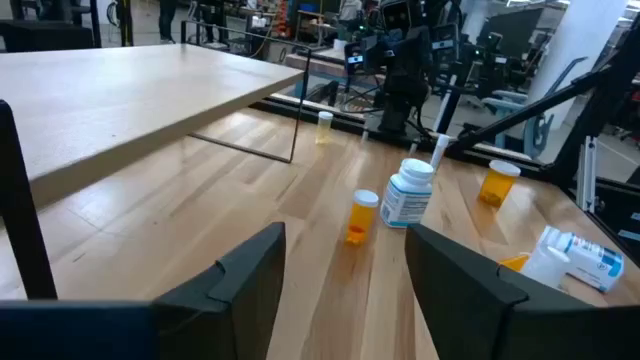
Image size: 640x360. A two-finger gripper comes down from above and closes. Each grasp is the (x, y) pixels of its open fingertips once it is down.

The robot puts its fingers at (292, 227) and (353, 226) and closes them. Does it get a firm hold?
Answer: No

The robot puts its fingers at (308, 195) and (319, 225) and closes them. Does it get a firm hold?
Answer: No

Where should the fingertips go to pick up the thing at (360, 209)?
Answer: [[340, 213], [380, 225]]

